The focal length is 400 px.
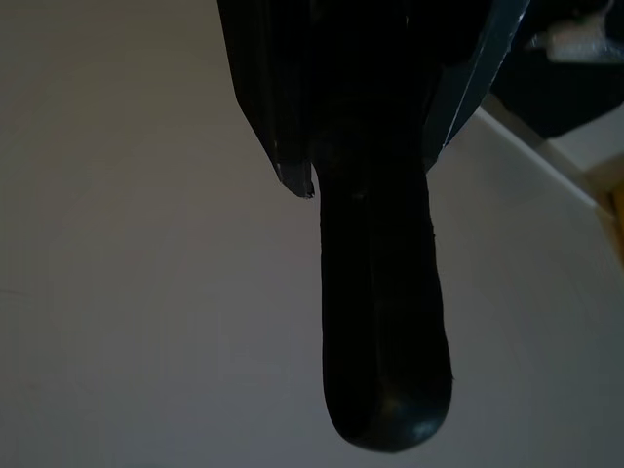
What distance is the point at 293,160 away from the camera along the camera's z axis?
81 mm

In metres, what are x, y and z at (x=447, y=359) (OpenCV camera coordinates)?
(0.021, 0.020, 0.061)

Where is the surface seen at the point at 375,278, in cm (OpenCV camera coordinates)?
(0.9, 0.7, 5.9)

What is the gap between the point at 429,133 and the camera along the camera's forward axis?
77 mm

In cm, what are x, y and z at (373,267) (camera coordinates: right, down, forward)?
(0.9, 0.6, 5.9)

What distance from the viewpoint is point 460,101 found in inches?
2.79

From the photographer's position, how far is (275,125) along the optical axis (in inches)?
2.84

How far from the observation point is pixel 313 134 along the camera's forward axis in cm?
7.0

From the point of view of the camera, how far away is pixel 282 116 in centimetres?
7.0

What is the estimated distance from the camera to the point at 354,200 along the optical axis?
63 millimetres

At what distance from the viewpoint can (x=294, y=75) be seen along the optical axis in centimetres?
6.4

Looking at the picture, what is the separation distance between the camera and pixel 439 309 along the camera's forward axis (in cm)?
6.1
